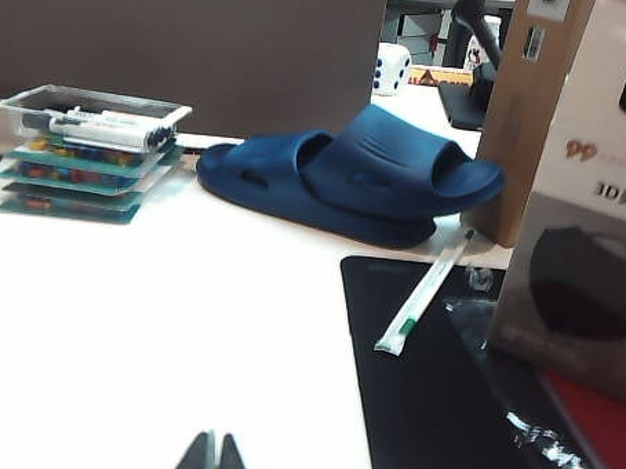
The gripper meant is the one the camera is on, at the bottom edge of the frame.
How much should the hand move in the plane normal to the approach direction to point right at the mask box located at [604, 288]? It's 20.9 centimeters right and 16.7 centimeters down.
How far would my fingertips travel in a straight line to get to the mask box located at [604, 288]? Something like 36.4 centimeters.
